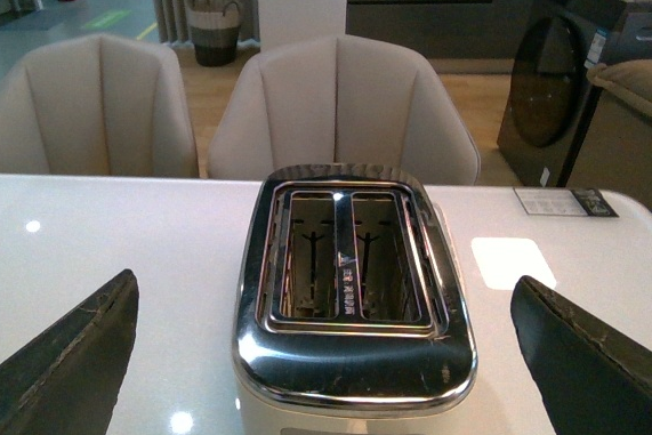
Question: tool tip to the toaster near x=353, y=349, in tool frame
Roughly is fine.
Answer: 1 inch right, 6 inches down and 4 inches forward to get there.

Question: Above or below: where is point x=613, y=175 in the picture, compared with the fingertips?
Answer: In the picture, point x=613, y=175 is above the fingertips.

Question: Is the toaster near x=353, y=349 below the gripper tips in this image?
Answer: Yes.

